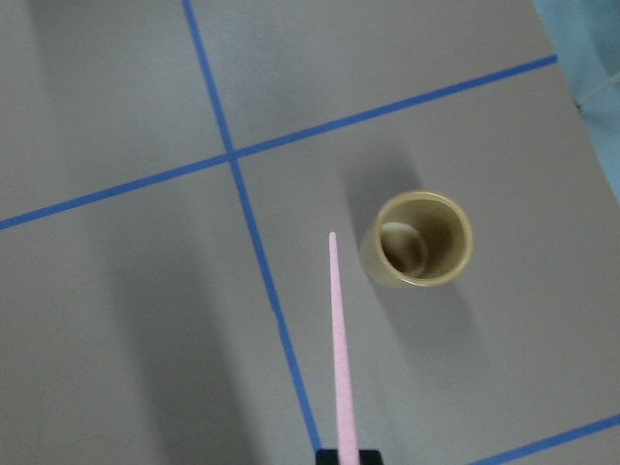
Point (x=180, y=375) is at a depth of 48.1 centimetres.
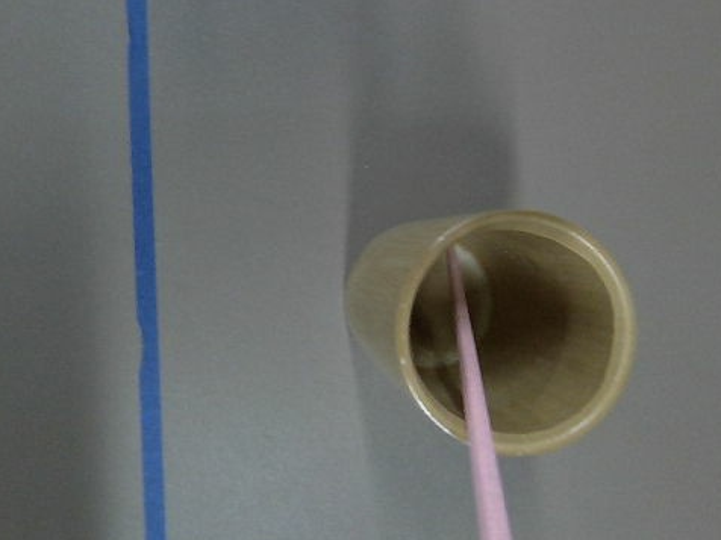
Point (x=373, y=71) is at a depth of 34.8 centimetres.
